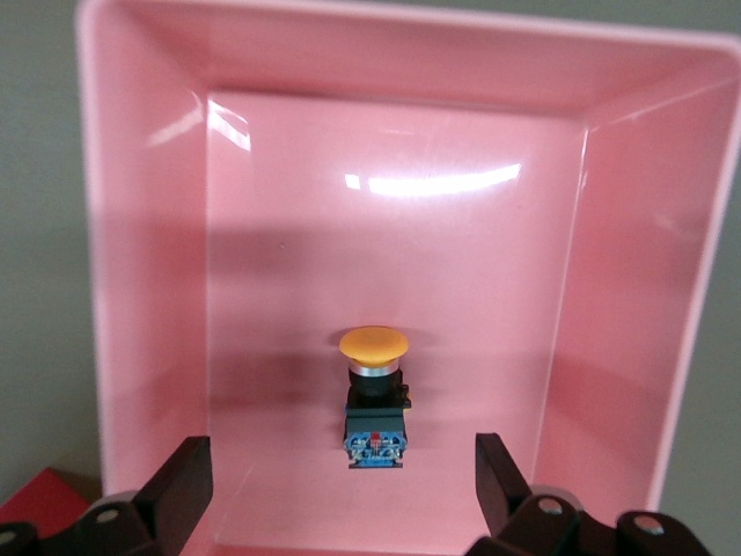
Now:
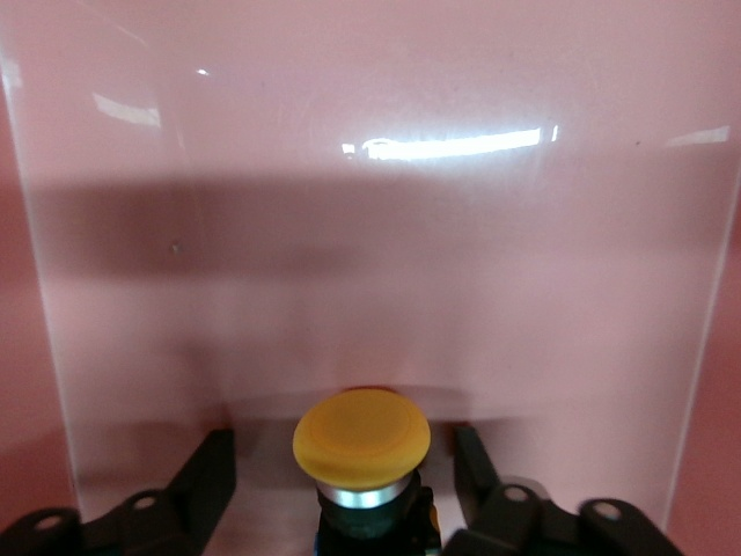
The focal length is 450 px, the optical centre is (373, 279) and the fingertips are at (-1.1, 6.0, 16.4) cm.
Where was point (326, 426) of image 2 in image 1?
[356, 338]
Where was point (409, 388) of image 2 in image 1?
[399, 328]
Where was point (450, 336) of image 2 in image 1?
[422, 301]
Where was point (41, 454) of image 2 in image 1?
[196, 366]
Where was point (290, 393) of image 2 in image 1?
[335, 329]
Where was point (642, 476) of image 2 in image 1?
[526, 390]
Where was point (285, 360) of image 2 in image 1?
[334, 310]
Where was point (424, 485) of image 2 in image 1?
[404, 383]
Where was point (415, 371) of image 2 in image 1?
[402, 319]
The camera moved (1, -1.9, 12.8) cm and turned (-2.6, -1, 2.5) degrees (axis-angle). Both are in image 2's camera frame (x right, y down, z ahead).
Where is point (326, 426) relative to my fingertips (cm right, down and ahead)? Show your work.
In image 1: (356, 338)
Lens distortion: small
With the camera's turn undone = (356, 338) rotated by (2.6, 1, -2.5) degrees = (366, 318)
Parallax in y = 318 - 426 = -108 px
Pixels from centre = 318 - 279 = 39 px
Depth = (focal length * move down - pixels from centre * move ahead) / parallax = (450 * (-1.9) - 39 * 12.8) / (-108) = (-855 - 499.2) / (-108) = -1354.2 / (-108) = 12.5 cm
Right of the camera = (x - centre x) * depth / focal length = (326 - 373) * 12.5 / 450 = -1.3 cm
Down from the camera = (y - centre y) * depth / focal length = (426 - 279) * 12.5 / 450 = 4.1 cm
From the fingertips = (right, down, depth) - fingertips = (-1.3, 4.1, 12.5) - (-1.1, 6.0, 16.4) = (-0.2, -1.9, -3.9) cm
Between the fingers? no
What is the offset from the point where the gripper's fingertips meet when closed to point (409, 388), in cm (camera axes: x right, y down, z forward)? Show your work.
In image 1: (399, 328)
Lens distortion: small
With the camera's turn undone = (399, 328) rotated by (2.6, 1, -2.5) degrees = (408, 306)
Parallax in y = 306 - 388 = -82 px
Pixels from centre = 306 - 279 = 27 px
Depth = (focal length * move down - pixels from centre * move ahead) / parallax = (450 * (-1.9) - 27 * 12.8) / (-82) = (-855 - 345.6) / (-82) = -1200.6 / (-82) = 14.6 cm
Right of the camera = (x - centre x) * depth / focal length = (409 - 373) * 14.6 / 450 = 1.2 cm
Down from the camera = (y - centre y) * depth / focal length = (388 - 279) * 14.6 / 450 = 3.5 cm
From the fingertips = (right, down, depth) - fingertips = (1.2, 3.5, 14.6) - (-1.1, 6.0, 16.4) = (2.3, -2.5, -1.8) cm
Between the fingers? no
